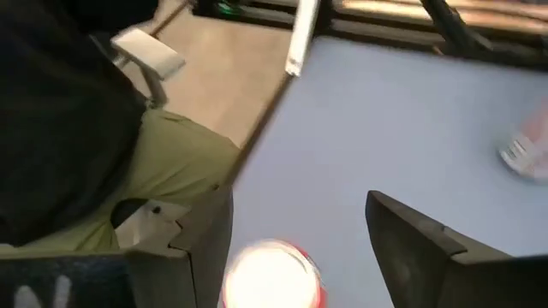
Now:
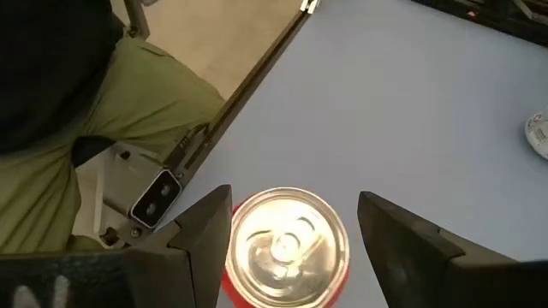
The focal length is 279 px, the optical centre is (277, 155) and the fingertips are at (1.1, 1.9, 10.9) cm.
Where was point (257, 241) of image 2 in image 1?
[249, 293]
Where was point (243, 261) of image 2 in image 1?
[237, 303]
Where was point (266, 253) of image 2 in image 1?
[257, 301]
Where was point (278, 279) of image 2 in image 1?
out of view
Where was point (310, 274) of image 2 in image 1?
out of view
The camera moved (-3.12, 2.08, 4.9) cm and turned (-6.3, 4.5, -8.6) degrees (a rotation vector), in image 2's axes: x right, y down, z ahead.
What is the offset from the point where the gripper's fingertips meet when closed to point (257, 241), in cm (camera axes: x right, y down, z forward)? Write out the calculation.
In image 1: (249, 293)
Lens distortion: small
Corrected for the turn = (249, 293) rotated by (6.3, -4.5, 8.6) degrees = (211, 251)
Parallax in x = 211 - 257 = -46 px
Pixels from centre = 211 - 277 = -66 px
Depth = (focal length · move right - pixels from centre · move ahead) / parallax = (279 · (-3.12) - (-66) · 4.9) / (-46) = (-870.48 - (-323.4)) / (-46) = -547.08 / (-46) = 11.9 cm
Right of the camera = (x - centre x) · depth / focal length = (257 - 277) · 11.9 / 279 = -0.9 cm
Down from the camera = (y - centre y) · depth / focal length = (241 - 155) · 11.9 / 279 = 3.7 cm
Offset = (right, down, depth) - fingertips = (-0.9, 3.7, 11.9) - (1.1, 1.9, 10.9) = (-2.0, 1.8, 1.0) cm
Is that point where the fingertips would close? no
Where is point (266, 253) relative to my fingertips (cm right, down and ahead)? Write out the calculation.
In image 1: (257, 301)
Lens distortion: small
Corrected for the turn = (257, 301) rotated by (6.3, -4.5, 8.6) degrees = (218, 259)
Parallax in x = 218 - 266 = -48 px
Pixels from centre = 218 - 277 = -59 px
Depth = (focal length · move right - pixels from centre · move ahead) / parallax = (279 · (-3.12) - (-59) · 4.9) / (-48) = (-870.48 - (-289.1)) / (-48) = -581.38 / (-48) = 12.1 cm
Right of the camera = (x - centre x) · depth / focal length = (266 - 277) · 12.1 / 279 = -0.5 cm
Down from the camera = (y - centre y) · depth / focal length = (253 - 155) · 12.1 / 279 = 4.3 cm
Offset = (right, down, depth) - fingertips = (-0.5, 4.3, 12.1) - (1.1, 1.9, 10.9) = (-1.6, 2.4, 1.2) cm
Is that point where the fingertips would close? no
